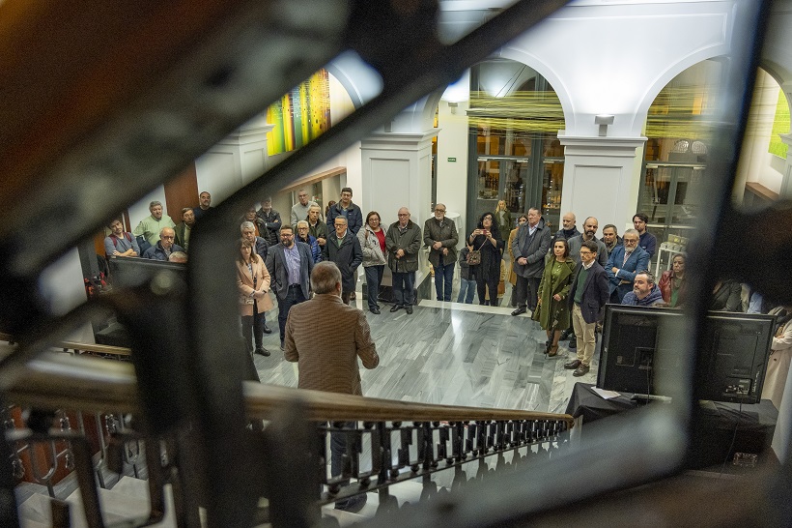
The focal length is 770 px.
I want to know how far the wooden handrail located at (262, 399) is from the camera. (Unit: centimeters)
330.8 centimeters

